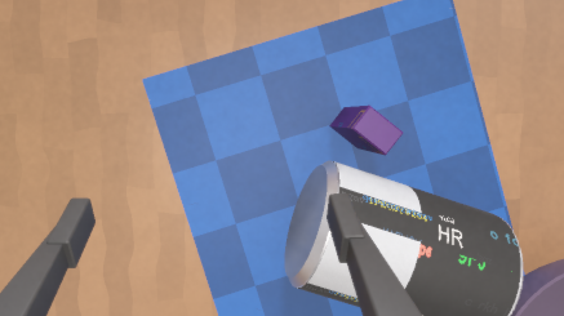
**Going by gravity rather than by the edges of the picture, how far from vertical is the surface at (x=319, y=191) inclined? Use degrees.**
0 deg

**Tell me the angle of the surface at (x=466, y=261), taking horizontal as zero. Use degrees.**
18 deg

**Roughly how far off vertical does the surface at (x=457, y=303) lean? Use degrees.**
73 deg

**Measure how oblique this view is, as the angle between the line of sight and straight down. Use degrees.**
10 deg

